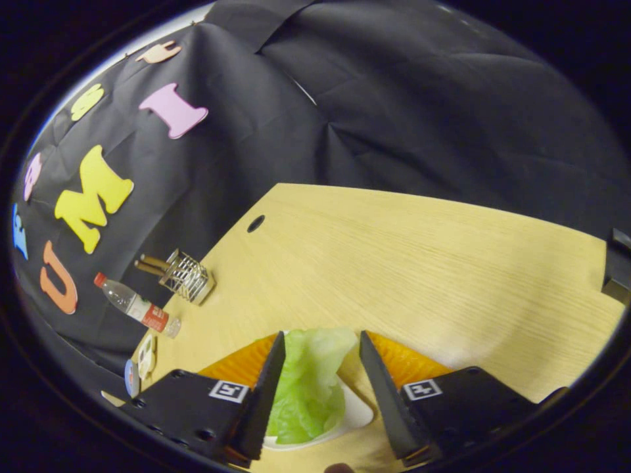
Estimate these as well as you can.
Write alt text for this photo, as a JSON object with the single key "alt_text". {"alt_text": "Fisheye view of a gripper over a wooden table, with a leafy item between its fingers, a bottle and a wire holder nearby, and cut-out letters on a dark cloth backdrop."}
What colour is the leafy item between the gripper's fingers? Light green
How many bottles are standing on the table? One
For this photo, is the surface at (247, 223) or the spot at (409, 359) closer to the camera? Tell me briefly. The spot at (409, 359), by the look of it.
